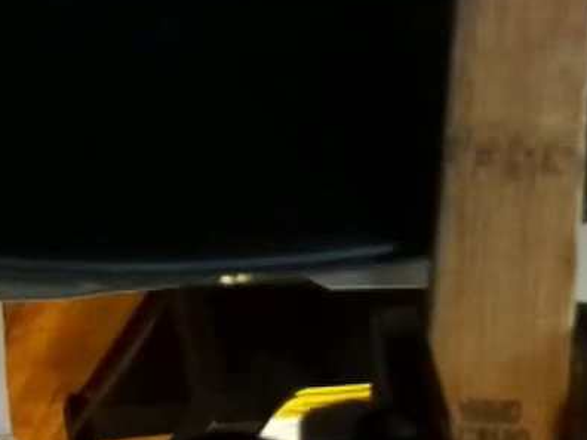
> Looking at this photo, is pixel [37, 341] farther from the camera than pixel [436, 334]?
yes
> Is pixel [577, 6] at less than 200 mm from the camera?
yes
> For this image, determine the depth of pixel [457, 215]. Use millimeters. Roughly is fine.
about 152 mm
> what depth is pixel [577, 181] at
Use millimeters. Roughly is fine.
about 151 mm
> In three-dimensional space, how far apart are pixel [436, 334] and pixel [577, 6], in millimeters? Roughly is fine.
about 49 mm
